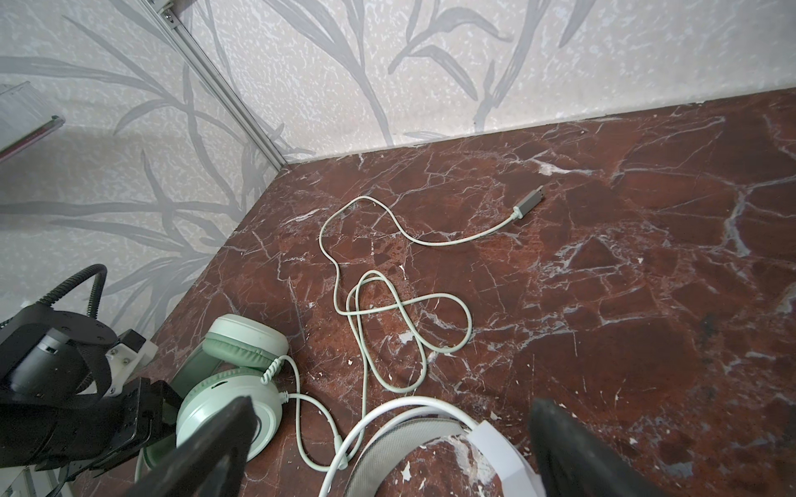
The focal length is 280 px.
To be in line with the grey plug at [530, 202], the fingertips should slide 0.188m to the right.
The distance from the camera to the grey plug at [530, 202] is 0.362m.
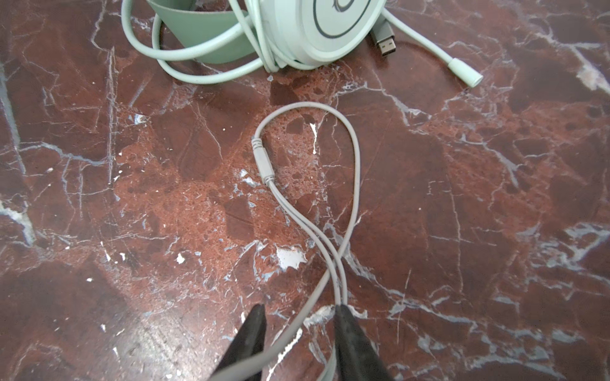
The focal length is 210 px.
The distance from the camera to the mint-green headphones at [297, 29] is 0.143m.
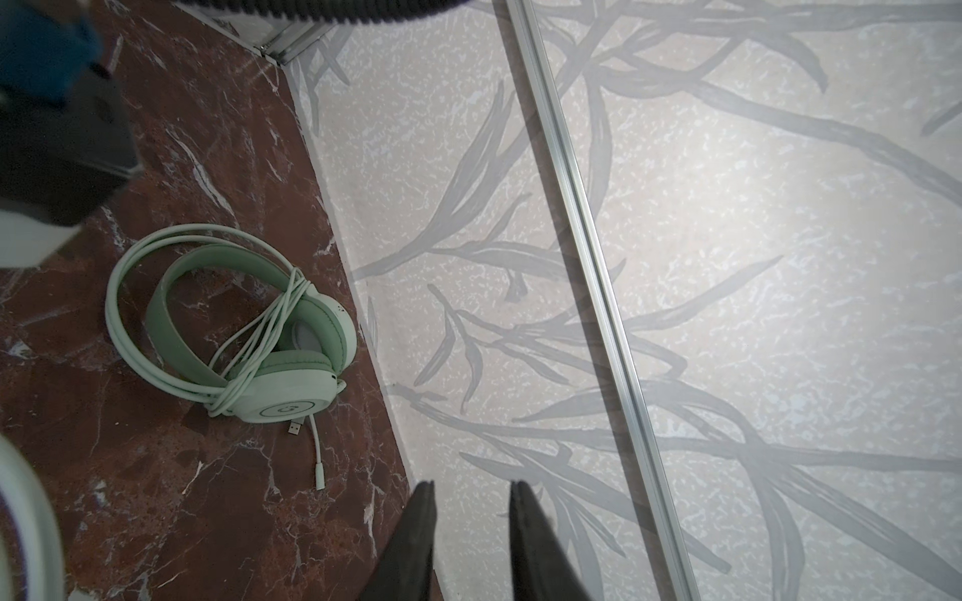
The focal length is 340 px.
The distance from the camera to the mint-green headphones at [250, 333] is 0.398m.
